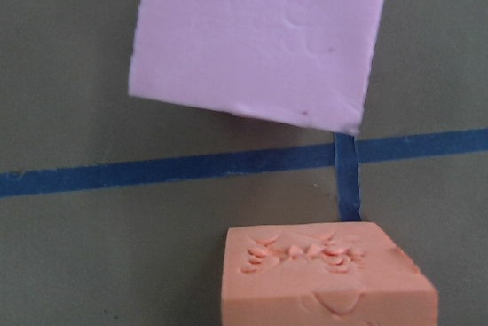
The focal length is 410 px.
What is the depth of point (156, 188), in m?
0.169
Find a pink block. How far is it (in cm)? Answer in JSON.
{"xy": [260, 11], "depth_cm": 10.6}
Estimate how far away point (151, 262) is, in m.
0.171
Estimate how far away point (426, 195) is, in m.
0.175
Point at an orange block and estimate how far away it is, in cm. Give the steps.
Position in the image: (326, 282)
Edges: (222, 276), (424, 276)
Apparent span = 424 - 222 = 202 px
True span ≈ 6.1 cm
Distance = focal length × true span / apparent span = 410 × 6.1 / 202 = 12.4 cm
